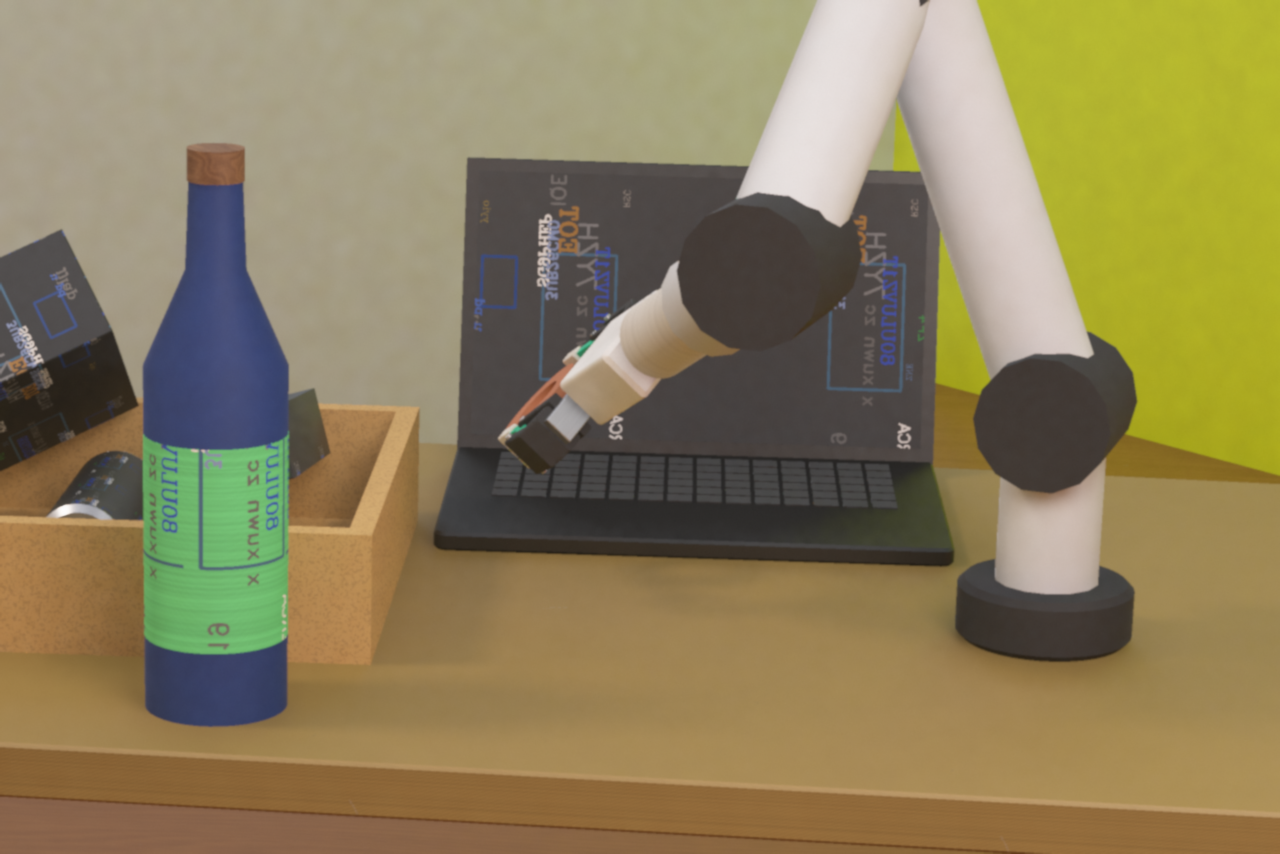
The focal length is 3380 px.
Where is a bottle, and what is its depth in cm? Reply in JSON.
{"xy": [215, 475], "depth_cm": 174.3}
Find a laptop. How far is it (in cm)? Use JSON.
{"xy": [713, 429], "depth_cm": 231.2}
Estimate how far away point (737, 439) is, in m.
2.312
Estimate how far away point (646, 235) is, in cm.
231.7
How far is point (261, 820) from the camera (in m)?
3.718
